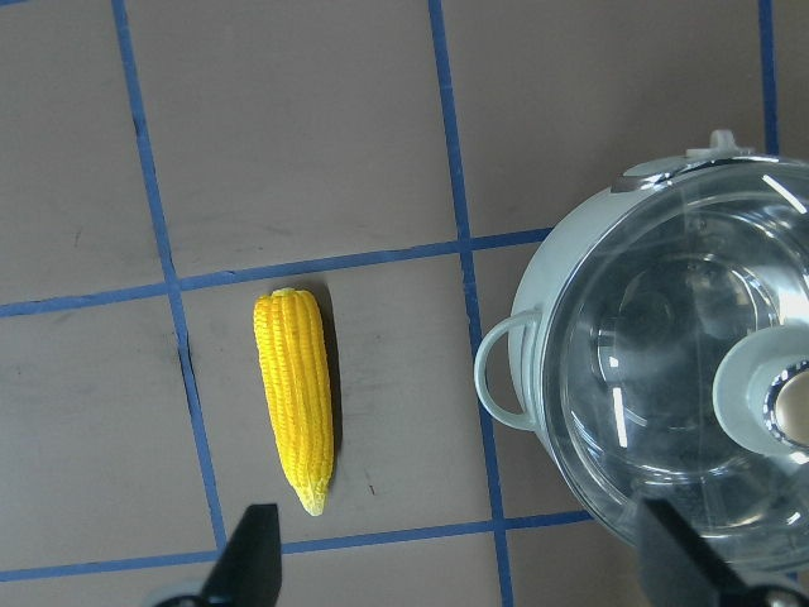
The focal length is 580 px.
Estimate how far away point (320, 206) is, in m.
0.46
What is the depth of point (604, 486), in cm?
35.2
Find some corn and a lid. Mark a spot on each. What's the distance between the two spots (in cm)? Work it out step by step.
Corn: pixel (287, 323), depth ≈ 43.2 cm
Lid: pixel (700, 271), depth ≈ 41.2 cm
Offset across the image ≈ 29.8 cm
Depth offset = 43.2 - 41.2 = 2.0 cm
Total distance = sqrt(offset across the image^2 + depth offset^2) = sqrt(29.8^2 + 2.0^2) = 29.9 cm
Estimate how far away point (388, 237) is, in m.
0.47
